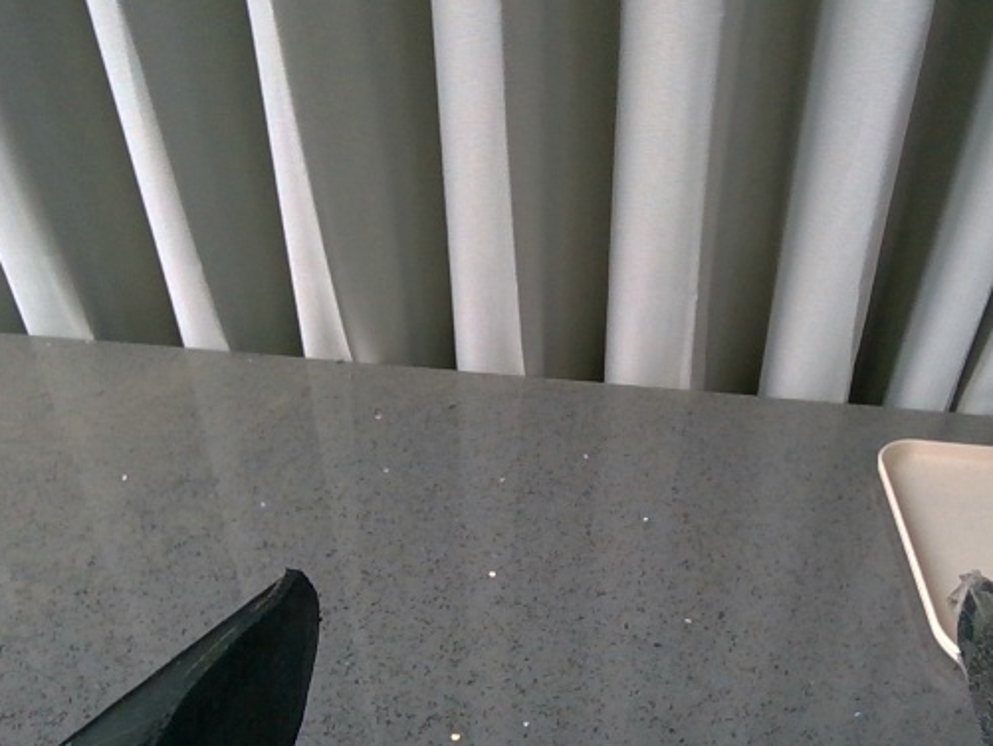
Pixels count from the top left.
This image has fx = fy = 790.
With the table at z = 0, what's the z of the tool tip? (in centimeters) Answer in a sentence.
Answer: The tips are 24.3 centimeters up.
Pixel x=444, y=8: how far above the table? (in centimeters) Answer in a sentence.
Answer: It's 28.2 centimeters up.
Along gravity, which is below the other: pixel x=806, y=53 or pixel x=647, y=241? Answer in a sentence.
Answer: Pixel x=647, y=241 is lower.
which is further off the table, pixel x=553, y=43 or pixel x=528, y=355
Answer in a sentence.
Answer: It's pixel x=553, y=43.
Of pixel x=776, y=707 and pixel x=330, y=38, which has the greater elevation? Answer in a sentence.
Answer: Pixel x=330, y=38 is higher.
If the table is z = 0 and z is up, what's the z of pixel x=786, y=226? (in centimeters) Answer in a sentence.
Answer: Its height is 13.9 centimeters.
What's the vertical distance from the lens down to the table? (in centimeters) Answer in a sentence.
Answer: It's 31.4 centimeters up.
